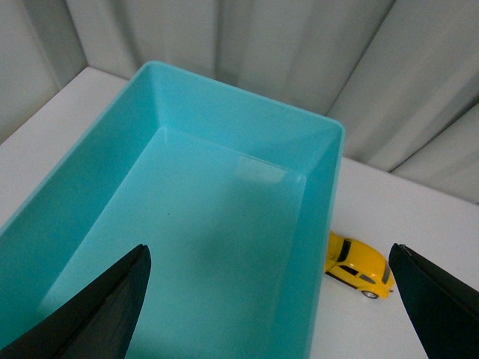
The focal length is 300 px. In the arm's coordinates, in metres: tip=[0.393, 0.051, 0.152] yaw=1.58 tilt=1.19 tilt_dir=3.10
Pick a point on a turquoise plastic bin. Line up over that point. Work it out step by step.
Turquoise plastic bin: at (202, 170)
Going straight down, the gripper lands at: (209, 353)
Gap right in the picture ≈ -0.027 m
Gap up in the picture ≈ 0.215 m
Picture right, in the arm's axes = (cos(yaw), sin(yaw)) = (cos(1.58), sin(1.58)) = (-0.009, 1.000)
Picture up, in the arm's axes = (-sin(yaw), cos(yaw)) = (-1.000, -0.009)
Move = gap right × picture right + gap up × picture up = -0.027 × (-0.009, 1.000) + 0.215 × (-1.000, -0.009) = (-0.215, -0.029) m
Target = tip + move = (0.393, 0.051) + (-0.215, -0.029) = (0.178, 0.022) m
Distance to move = √((-0.215)² + (-0.029)²) = 0.217 m
Lined up already (within 0.02 m)? 0.217 ≥ 0.02, so no
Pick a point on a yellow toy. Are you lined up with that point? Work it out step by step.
Yellow toy: at (355, 263)
Going straight down, the gripper lands at: (209, 353)
Gap right in the picture ≈ 0.146 m
Gap up in the picture ≈ 0.083 m
Picture right, in the arm's axes = (cos(yaw), sin(yaw)) = (cos(1.58), sin(1.58)) = (-0.009, 1.000)
Picture up, in the arm's axes = (-sin(yaw), cos(yaw)) = (-1.000, -0.009)
Move = gap right × picture right + gap up × picture up = 0.146 × (-0.009, 1.000) + 0.083 × (-1.000, -0.009) = (-0.084, 0.145) m
Target = tip + move = (0.393, 0.051) + (-0.084, 0.145) = (0.309, 0.196) m
Distance to move = √((-0.084)² + 0.145²) = 0.168 m
Lined up (within 0.02 m)? 0.168 ≥ 0.02, so no
